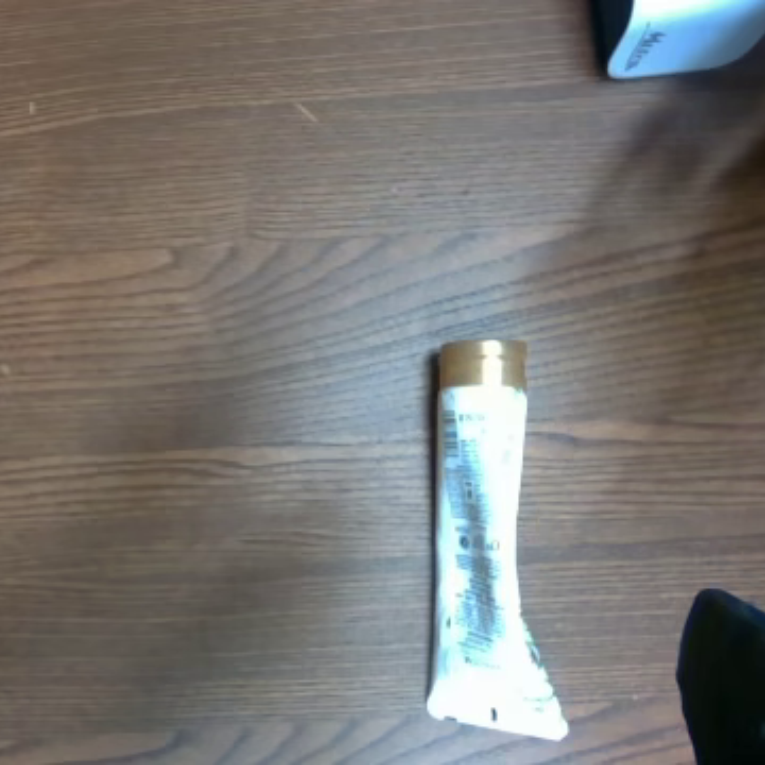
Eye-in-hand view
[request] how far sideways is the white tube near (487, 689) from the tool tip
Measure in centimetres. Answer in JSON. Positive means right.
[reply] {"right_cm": 9.7}
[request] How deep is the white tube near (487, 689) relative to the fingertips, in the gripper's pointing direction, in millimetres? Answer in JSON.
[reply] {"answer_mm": 185}
